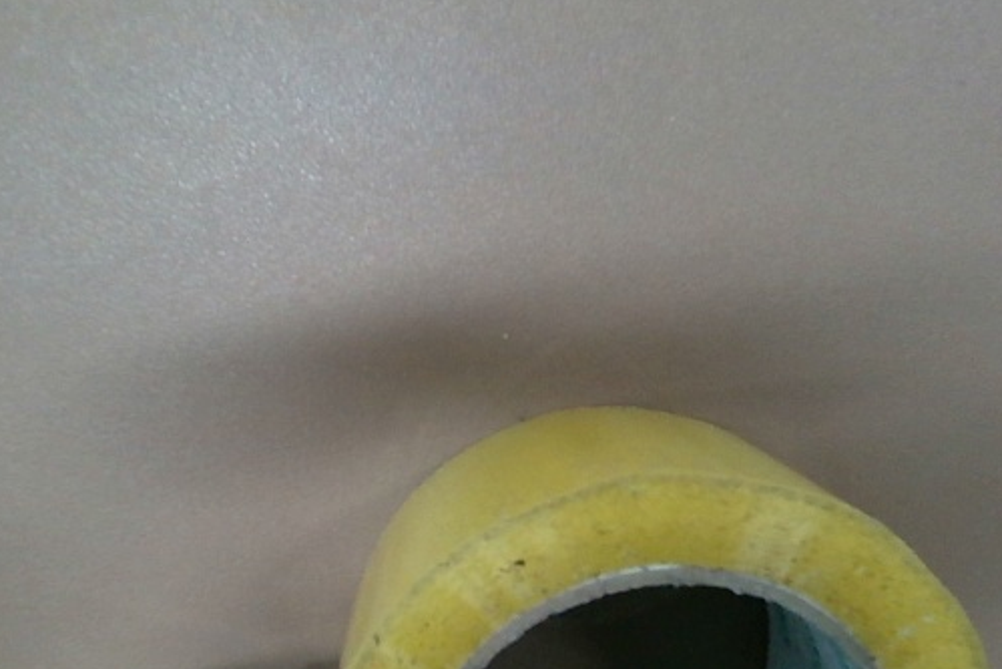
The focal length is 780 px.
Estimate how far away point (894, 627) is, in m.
0.124
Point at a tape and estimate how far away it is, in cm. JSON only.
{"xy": [589, 519], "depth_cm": 11.3}
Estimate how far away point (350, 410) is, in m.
0.153
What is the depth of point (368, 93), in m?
0.139
